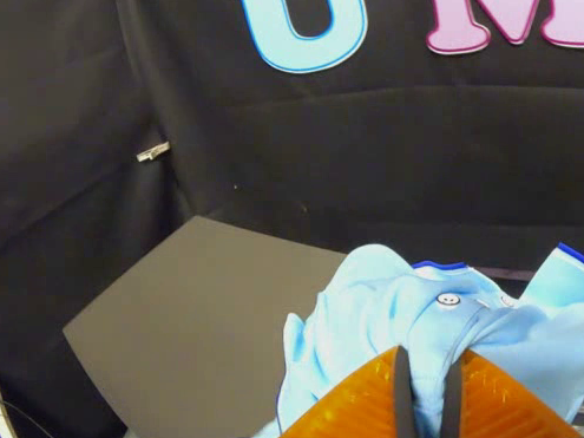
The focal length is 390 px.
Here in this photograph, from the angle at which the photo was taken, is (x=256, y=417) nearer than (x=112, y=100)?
Yes

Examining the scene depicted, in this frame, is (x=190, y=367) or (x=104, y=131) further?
(x=104, y=131)

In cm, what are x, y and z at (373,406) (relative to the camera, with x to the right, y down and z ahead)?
(1.8, 6.3, 9.9)

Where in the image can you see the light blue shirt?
(454, 314)

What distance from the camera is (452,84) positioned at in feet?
2.015

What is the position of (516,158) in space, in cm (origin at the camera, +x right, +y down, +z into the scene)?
(41.2, -12.8, 62.5)

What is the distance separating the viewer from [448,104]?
2.117ft

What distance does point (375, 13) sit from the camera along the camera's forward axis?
0.613m

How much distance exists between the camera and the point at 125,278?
532 mm

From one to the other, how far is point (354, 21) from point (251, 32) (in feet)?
0.902

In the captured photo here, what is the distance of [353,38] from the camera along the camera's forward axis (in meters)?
0.675

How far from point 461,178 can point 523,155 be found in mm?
148

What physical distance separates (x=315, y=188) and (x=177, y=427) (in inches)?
31.38

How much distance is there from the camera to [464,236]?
80.5 cm

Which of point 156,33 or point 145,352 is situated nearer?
point 145,352

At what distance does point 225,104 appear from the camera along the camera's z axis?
3.364ft

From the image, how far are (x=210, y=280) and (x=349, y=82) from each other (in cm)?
53.5

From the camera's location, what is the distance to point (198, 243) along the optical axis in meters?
0.536
